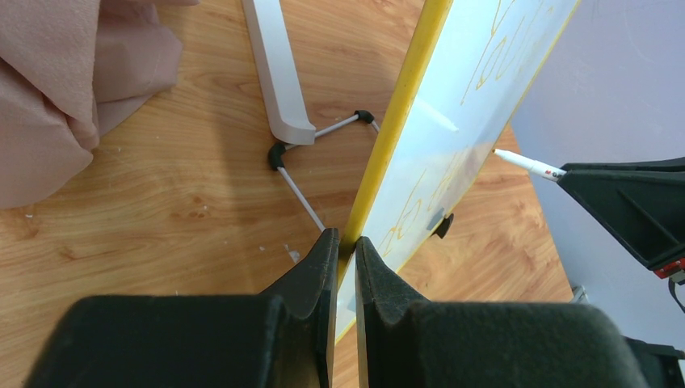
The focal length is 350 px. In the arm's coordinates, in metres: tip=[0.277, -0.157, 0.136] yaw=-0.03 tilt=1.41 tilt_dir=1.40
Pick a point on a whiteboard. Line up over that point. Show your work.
Whiteboard: at (481, 44)
Going straight down, the gripper lands at: (226, 289)
Offset right in the picture ≈ 0.008 m
Offset up in the picture ≈ 0.064 m
Picture right, in the arm's axes = (cos(yaw), sin(yaw)) = (cos(-0.03), sin(-0.03)) = (1.000, -0.030)
Picture up, in the arm's axes = (-sin(yaw), cos(yaw)) = (0.030, 1.000)
Move = offset right × picture right + offset up × picture up = 0.008 × (1.000, -0.030) + 0.064 × (0.030, 1.000) = (0.010, 0.064) m
New position = tip + move = (0.277, -0.157) + (0.010, 0.064) = (0.287, -0.093) m
Distance to move = √(0.010² + 0.064²) = 0.065 m
Lined up before the move (within 0.02 m)? 0.065 ≥ 0.02, so no
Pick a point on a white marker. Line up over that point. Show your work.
White marker: at (548, 171)
Going straight down, the gripper lands at: (226, 289)
Offset right in the picture ≈ 0.160 m
Offset up in the picture ≈ 0.084 m
Picture right, in the arm's axes = (cos(yaw), sin(yaw)) = (cos(-0.03), sin(-0.03)) = (1.000, -0.030)
Picture up, in the arm's axes = (-sin(yaw), cos(yaw)) = (0.030, 1.000)
Move = offset right × picture right + offset up × picture up = 0.160 × (1.000, -0.030) + 0.084 × (0.030, 1.000) = (0.163, 0.079) m
New position = tip + move = (0.277, -0.157) + (0.163, 0.079) = (0.440, -0.078) m
Distance to move = √(0.163² + 0.079²) = 0.181 m
Lined up before the move (within 0.02 m)? 0.181 ≥ 0.02, so no
